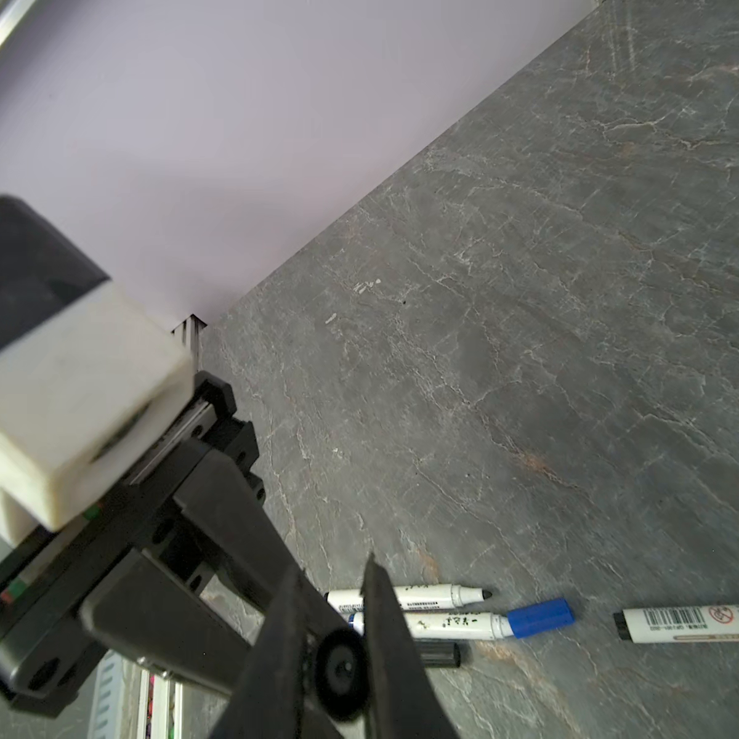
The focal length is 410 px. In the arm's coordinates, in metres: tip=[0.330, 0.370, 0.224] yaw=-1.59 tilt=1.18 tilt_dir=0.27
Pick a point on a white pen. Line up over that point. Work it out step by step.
White pen: pixel (415, 596)
Spot straight below the gripper: (542, 640)
Offset right in the picture ≈ -0.072 m
Offset up in the picture ≈ 0.026 m
Picture right, in the arm's axes = (cos(yaw), sin(yaw)) = (cos(-1.59), sin(-1.59)) = (-0.019, -1.000)
Picture up, in the arm's axes = (-sin(yaw), cos(yaw)) = (1.000, -0.019)
Move = offset right * picture right + offset up * picture up = -0.072 * (-0.019, -1.000) + 0.026 * (1.000, -0.019) = (0.027, 0.072) m
New position = tip + move = (0.330, 0.370) + (0.027, 0.072) = (0.357, 0.442) m
Length of the move = sqrt(0.027^2 + 0.072^2) = 0.077 m
Lined up before the move (within 0.02 m)? 0.077 >= 0.02, so no
